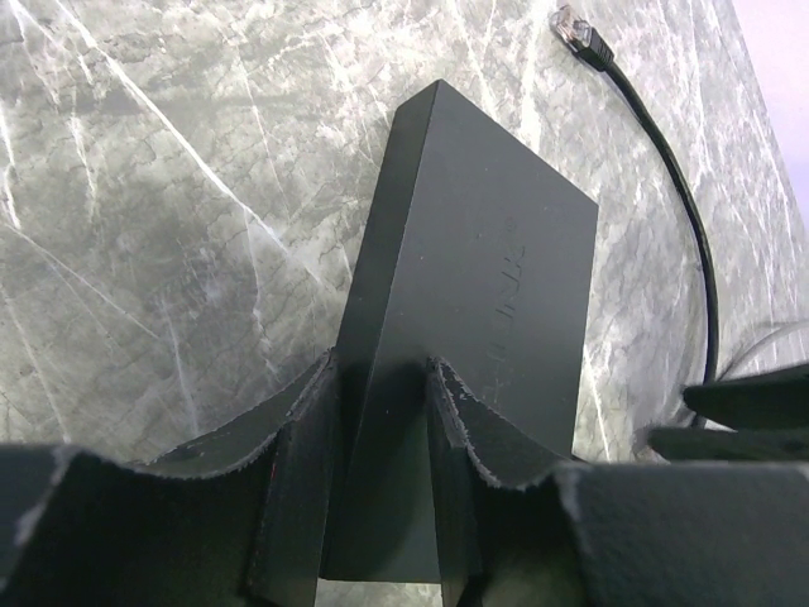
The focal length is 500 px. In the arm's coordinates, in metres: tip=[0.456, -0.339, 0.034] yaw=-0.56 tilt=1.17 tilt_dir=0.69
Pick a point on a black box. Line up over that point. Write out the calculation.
Black box: pixel (475, 259)
Where the gripper would land: (383, 365)
Error right in the image ≈ 0.034 m
Error up in the image ≈ 0.038 m
Image right, in the arm's axes = (cos(yaw), sin(yaw)) = (cos(-0.56), sin(-0.56)) = (0.847, -0.531)
Image up, in the arm's axes = (-sin(yaw), cos(yaw)) = (0.531, 0.847)
Move = error right × image right + error up × image up = 0.034 × (0.847, -0.531) + 0.038 × (0.531, 0.847) = (0.049, 0.014) m
Target = tip + move = (0.456, -0.339) + (0.049, 0.014) = (0.505, -0.325) m
Distance to move = √(0.049² + 0.014²) = 0.051 m
Lined up before the move (within 0.02 m)? 0.051 ≥ 0.02, so no
